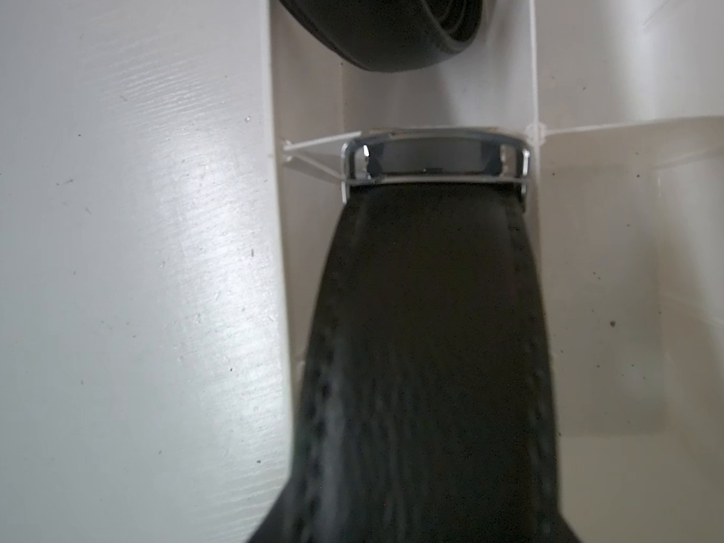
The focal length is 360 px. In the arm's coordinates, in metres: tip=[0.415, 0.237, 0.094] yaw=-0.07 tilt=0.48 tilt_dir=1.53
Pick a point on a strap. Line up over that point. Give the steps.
Strap: pixel (380, 477)
Spot straight below the gripper: (411, 332)
Offset right in the picture ≈ -0.003 m
Offset up in the picture ≈ 0.017 m (as if seen from straight overhead; perspective puts the point's pixel below the landing spot)
Picture right, in the arm's axes = (cos(yaw), sin(yaw)) = (cos(-0.07), sin(-0.07)) = (0.998, -0.070)
Picture up, in the arm's axes = (-sin(yaw), cos(yaw)) = (0.070, 0.998)
Move = offset right × picture right + offset up × picture up = -0.003 × (0.998, -0.070) + 0.017 × (0.070, 0.998) = (-0.002, 0.017) m
Goal = tip + move = (0.415, 0.237) + (-0.002, 0.017) = (0.413, 0.254) m
Distance to move = √((-0.002)² + 0.017²) = 0.017 m
Already lined up (within 0.02 m)? 0.017 < 0.02, so yes
